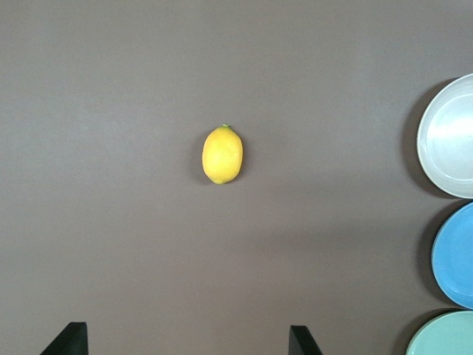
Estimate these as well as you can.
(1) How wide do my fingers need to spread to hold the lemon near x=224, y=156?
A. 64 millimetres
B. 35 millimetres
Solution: A
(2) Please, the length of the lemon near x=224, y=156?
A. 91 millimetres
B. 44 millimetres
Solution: A
